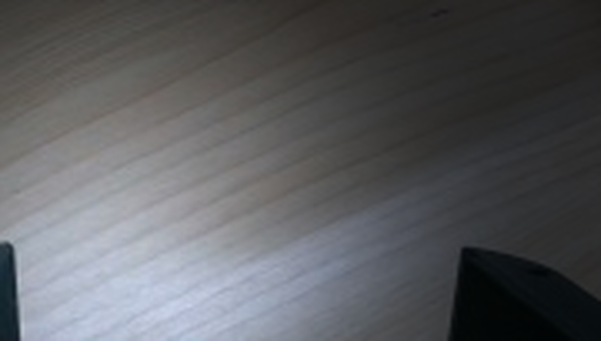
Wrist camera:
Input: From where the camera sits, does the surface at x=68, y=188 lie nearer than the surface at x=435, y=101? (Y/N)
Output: Y
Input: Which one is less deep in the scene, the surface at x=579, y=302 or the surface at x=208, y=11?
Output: The nearer one is the surface at x=579, y=302.
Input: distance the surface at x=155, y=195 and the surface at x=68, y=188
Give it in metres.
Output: Roughly 0.021m.
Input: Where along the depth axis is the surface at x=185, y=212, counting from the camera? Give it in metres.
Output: I'd say 0.171m.
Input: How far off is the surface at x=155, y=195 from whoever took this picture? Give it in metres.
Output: The camera is 0.172m from the surface at x=155, y=195.
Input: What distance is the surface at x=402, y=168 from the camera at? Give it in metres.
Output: Estimated at 0.189m.
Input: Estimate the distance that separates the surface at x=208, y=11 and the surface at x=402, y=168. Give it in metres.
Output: Roughly 0.072m.
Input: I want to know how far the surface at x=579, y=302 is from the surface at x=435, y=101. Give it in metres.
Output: Estimated: 0.118m.
